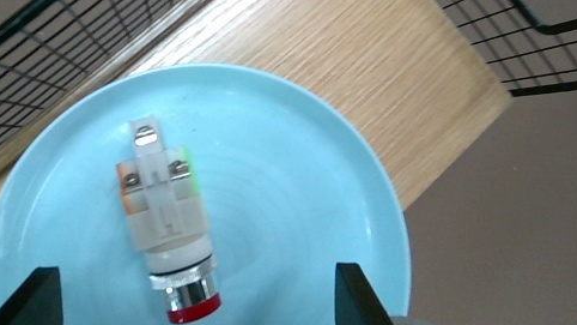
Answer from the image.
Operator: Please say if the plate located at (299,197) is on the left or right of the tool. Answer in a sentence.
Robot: To line up with the plate located at (299,197), the gripper must shift right.
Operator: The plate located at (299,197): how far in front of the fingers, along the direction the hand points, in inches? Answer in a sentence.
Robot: The approach depth from the fingertips to the plate located at (299,197) is about 2.2 inches.
